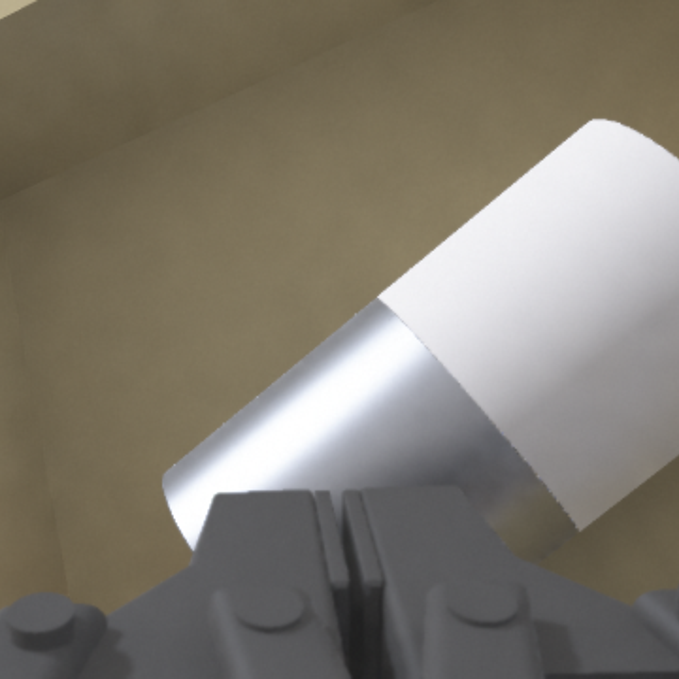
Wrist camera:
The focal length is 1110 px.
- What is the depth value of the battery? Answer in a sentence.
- The battery sits 0.105m from the camera.
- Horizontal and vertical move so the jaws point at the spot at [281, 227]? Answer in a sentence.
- To line the gripper up with the spot at [281, 227], it should move 0.000m to the left and 0.012m up.
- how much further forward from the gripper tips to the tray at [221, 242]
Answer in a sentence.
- Along where the gripper points, the separation between its tips and the tray is 0.071m.
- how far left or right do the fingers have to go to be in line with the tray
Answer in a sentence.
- The side offset from the fingertips to the tray works out to 0.009m to the left.
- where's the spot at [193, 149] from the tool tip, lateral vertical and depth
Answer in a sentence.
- For the jaws to reach the spot at [193, 149], they need to travel 0.013m to the left, 0.020m up and 0.083m forward.
